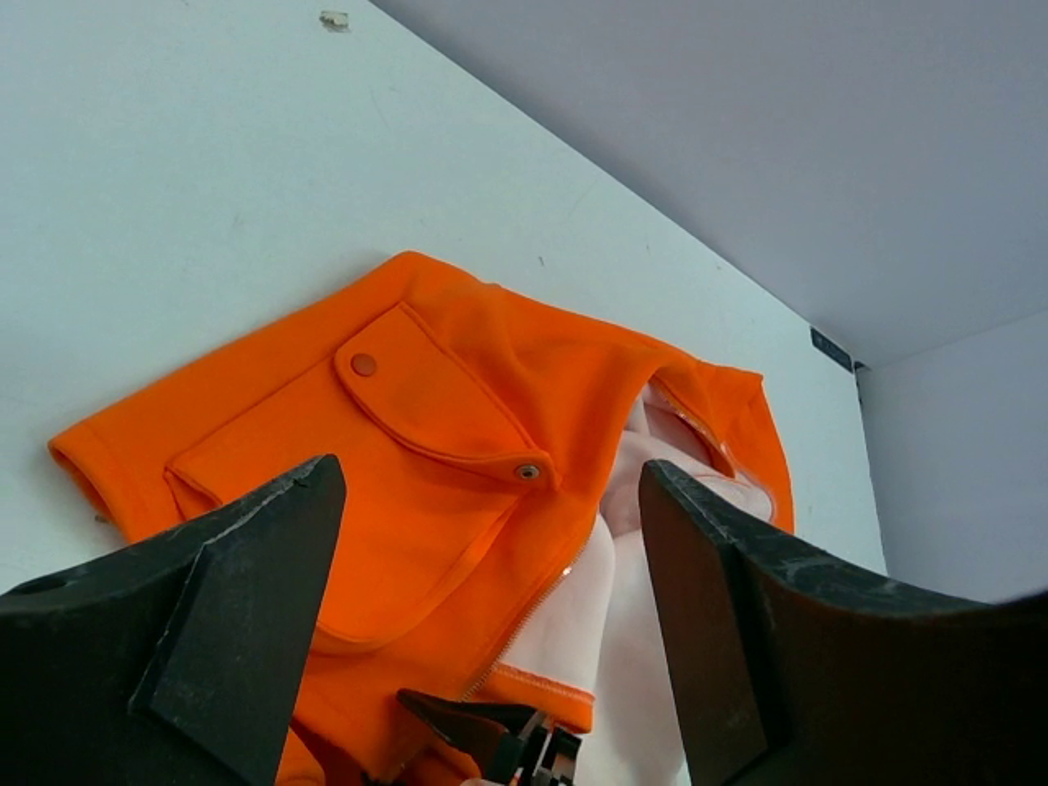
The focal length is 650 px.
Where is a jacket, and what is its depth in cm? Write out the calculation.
Location: (470, 405)
Opposite edges: (340, 291), (571, 726)
Span in pixels = √((571 - 340)² + (726 - 291)²) = 493 px
Actual span ≈ 30.7 cm
Depth = focal length × actual span / span in pixels = 650 × 30.7 / 493 = 40.5 cm
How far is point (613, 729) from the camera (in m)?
0.439
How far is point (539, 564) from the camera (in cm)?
39.8
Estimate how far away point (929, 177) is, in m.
0.681
